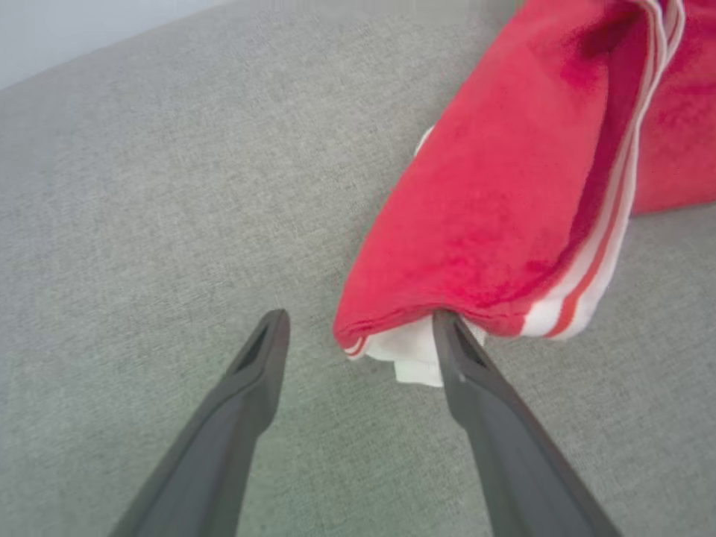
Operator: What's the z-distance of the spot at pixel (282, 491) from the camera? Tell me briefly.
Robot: Roughly 15 cm from the viewpoint.
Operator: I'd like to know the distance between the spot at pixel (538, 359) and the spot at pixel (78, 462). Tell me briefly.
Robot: 20 cm or so.
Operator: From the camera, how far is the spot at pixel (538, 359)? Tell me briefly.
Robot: Approximately 16 cm.
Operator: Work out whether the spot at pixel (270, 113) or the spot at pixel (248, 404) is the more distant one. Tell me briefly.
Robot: The spot at pixel (270, 113) is the farther one.
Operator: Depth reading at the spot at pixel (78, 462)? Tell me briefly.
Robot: I'd say 16 cm.
